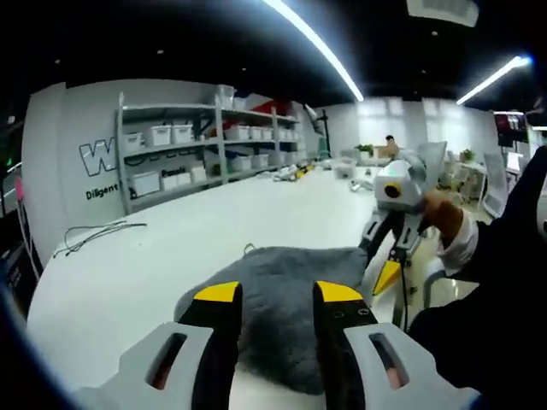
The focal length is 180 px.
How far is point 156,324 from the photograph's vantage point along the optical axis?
170 millimetres

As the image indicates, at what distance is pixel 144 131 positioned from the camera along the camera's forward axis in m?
1.987

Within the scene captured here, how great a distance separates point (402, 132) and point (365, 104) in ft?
4.832

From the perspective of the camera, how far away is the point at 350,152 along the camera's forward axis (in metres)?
2.819

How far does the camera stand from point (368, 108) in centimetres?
463.0

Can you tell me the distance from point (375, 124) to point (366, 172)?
15.768 ft

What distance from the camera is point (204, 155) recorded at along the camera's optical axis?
2954mm

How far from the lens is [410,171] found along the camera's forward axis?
19.2cm

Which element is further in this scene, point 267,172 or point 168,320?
point 267,172

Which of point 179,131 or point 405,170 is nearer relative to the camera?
point 405,170

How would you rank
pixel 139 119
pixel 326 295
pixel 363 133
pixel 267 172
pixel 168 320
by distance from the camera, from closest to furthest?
pixel 326 295
pixel 168 320
pixel 267 172
pixel 139 119
pixel 363 133

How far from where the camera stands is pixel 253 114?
3051 millimetres

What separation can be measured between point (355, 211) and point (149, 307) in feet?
1.866

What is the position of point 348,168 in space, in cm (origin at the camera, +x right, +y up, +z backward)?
(45.8, 23.0, -108.5)

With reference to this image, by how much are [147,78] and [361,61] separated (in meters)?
4.062

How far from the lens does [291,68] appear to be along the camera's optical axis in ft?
9.740

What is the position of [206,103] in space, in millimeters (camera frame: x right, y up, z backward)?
(-1282, 1838, -2767)

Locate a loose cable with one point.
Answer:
(98, 232)
